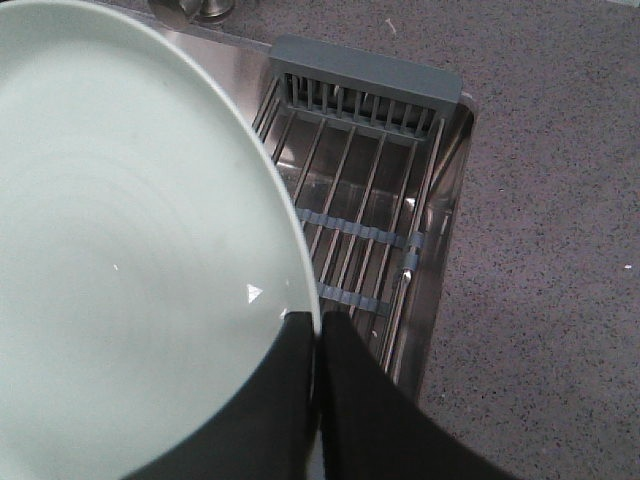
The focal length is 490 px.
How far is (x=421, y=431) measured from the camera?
7.1 centimetres

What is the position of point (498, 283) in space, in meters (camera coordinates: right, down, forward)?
(0.140, 0.047, 0.394)

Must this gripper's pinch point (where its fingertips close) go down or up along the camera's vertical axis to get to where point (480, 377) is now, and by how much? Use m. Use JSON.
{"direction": "down", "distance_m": 0.081}

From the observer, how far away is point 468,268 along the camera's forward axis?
0.40 m

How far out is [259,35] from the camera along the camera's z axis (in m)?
0.51

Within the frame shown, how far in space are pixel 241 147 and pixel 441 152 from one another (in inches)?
14.56

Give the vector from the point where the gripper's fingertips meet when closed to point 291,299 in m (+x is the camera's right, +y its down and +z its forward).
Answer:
(-0.009, -0.008, 0.026)

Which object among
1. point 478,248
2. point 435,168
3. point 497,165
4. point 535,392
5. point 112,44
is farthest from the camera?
point 435,168

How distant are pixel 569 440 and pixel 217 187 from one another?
1.056ft

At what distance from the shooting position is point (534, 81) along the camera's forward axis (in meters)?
0.48

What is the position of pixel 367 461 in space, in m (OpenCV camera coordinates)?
(0.006, 0.029, 0.062)

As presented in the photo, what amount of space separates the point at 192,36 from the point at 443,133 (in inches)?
10.97

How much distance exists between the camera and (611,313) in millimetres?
383

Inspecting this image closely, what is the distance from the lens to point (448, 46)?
0.50 meters

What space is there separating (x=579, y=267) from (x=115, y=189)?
36.7 centimetres

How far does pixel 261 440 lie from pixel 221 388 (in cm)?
8.8

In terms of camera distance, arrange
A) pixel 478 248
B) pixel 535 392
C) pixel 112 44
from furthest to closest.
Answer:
pixel 478 248
pixel 535 392
pixel 112 44

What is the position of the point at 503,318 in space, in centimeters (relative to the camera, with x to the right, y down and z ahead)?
(14.0, 7.2, 38.1)

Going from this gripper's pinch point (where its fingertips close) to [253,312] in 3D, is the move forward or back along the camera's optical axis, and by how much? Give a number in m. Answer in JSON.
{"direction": "forward", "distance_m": 0.029}

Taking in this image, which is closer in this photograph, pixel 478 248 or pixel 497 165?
pixel 478 248

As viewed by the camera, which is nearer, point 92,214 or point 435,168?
point 92,214

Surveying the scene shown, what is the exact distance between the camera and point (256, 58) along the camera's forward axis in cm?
52.0

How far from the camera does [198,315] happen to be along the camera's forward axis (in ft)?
0.50

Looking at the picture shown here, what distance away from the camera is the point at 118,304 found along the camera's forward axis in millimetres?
160

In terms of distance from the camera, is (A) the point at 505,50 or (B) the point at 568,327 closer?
(B) the point at 568,327

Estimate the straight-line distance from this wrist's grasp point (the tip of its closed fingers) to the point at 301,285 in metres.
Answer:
0.03

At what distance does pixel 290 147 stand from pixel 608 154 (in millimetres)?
297
